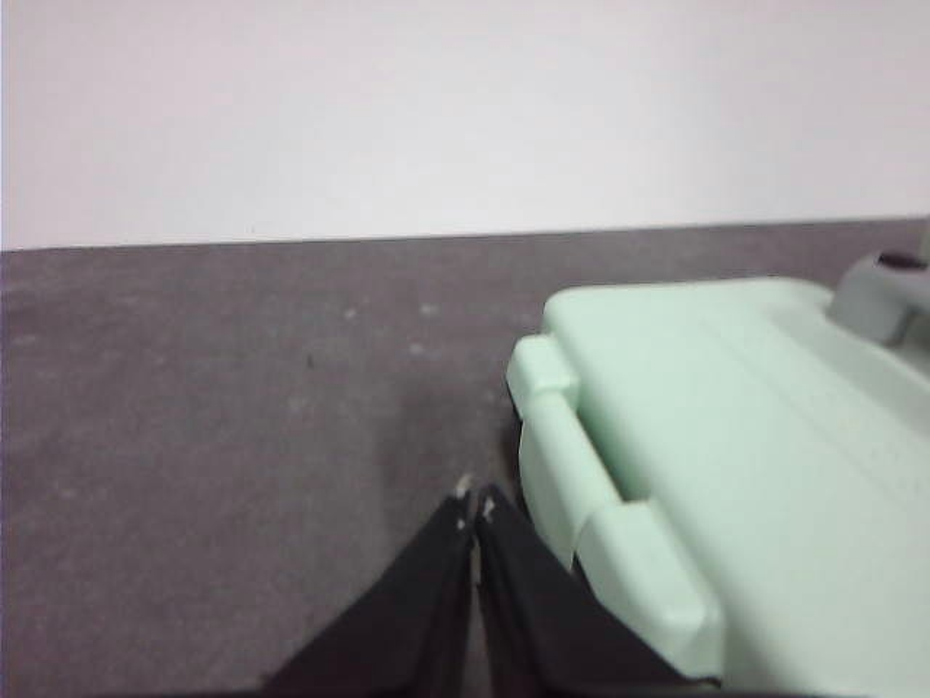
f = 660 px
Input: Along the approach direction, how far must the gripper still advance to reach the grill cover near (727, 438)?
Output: It's 95 mm.
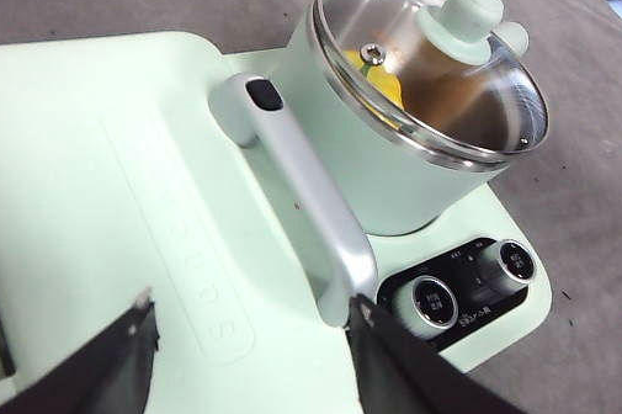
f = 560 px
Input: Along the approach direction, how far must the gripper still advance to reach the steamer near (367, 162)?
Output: It's 182 mm.
